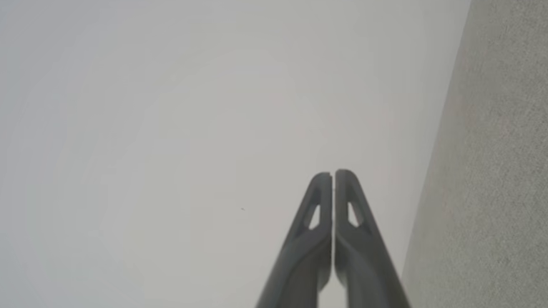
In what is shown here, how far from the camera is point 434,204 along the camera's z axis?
0.41 meters

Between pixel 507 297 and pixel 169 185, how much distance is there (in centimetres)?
53.8

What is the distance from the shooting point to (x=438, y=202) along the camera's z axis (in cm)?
39.7

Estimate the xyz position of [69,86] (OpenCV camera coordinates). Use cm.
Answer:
(-30.4, -10.3, 56.6)

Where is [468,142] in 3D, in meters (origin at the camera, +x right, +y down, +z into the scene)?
(0.181, -0.010, 0.308)

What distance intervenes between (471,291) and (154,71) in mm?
491

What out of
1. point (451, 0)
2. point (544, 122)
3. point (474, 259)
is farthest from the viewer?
point (451, 0)

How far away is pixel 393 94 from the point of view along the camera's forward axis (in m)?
0.53

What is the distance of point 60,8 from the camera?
19.90 inches

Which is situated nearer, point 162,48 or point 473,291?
point 473,291

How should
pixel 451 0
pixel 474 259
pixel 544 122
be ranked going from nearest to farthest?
pixel 544 122, pixel 474 259, pixel 451 0

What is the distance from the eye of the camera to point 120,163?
63.0cm

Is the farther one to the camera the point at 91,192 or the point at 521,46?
the point at 91,192

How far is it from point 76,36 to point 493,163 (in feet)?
1.81

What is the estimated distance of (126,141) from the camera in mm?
608

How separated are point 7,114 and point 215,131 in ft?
1.05

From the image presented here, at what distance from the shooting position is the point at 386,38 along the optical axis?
0.49 meters

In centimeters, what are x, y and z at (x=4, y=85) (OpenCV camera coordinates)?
(-40.1, -10.5, 57.3)

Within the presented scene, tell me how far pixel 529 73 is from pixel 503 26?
0.197 feet

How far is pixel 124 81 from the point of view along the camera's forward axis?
55.5 centimetres

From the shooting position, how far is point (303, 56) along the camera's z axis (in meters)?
0.51

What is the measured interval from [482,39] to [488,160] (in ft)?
0.36

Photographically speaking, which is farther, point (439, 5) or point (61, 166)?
point (61, 166)
